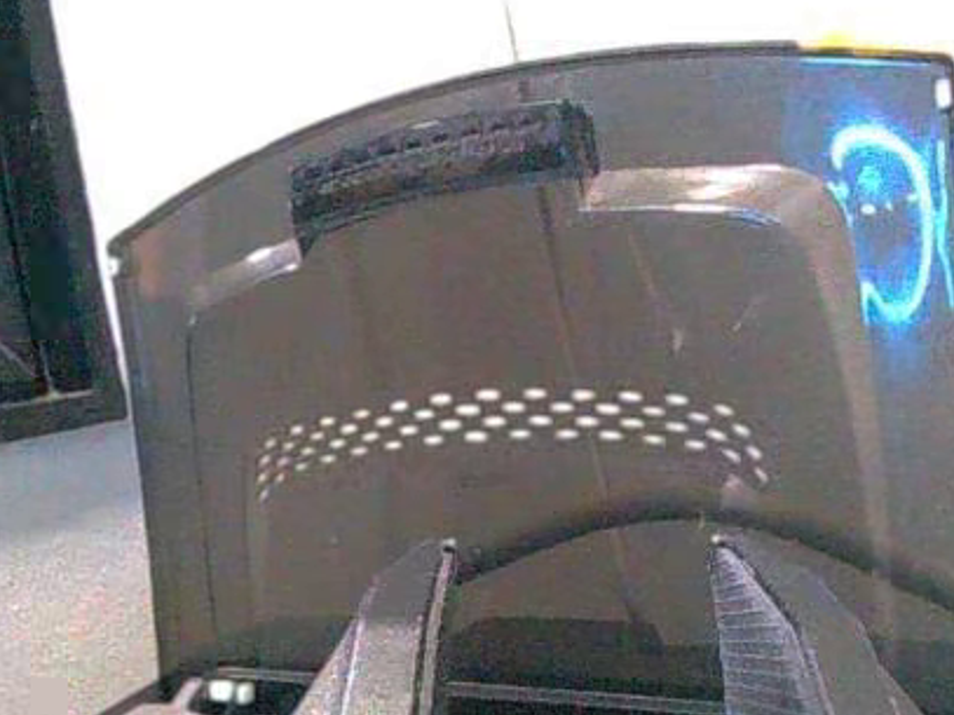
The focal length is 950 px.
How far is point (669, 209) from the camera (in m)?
0.39
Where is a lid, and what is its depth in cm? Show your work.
Position in the image: (570, 317)
Opposite edges: (528, 67), (563, 687)
Size in the image = sqrt((563 - 528)^2 + (687 - 67)^2) = 621 px
Physical size ≈ 27.8 cm
Distance from the camera = focal length * physical size / size in the image = 950 * 27.8 / 621 = 42.5 cm
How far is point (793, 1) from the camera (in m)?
0.48
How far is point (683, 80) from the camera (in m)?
0.38
